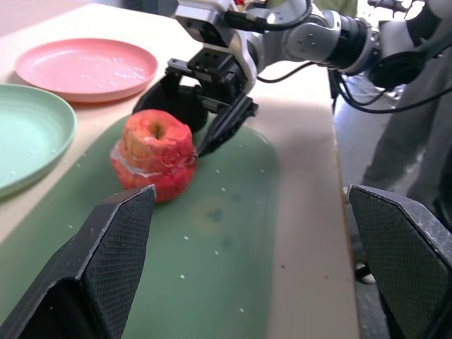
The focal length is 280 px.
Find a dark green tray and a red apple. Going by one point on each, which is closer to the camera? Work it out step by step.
Dark green tray: pixel (187, 307), depth ~ 19.3 cm
Red apple: pixel (154, 151), depth ~ 21.7 cm
Compare the depths: 19.3 < 21.7
Answer: dark green tray
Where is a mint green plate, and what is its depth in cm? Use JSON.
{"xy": [38, 121], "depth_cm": 32.2}
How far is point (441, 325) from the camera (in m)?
0.06
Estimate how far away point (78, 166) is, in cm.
28.2
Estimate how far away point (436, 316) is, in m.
0.06
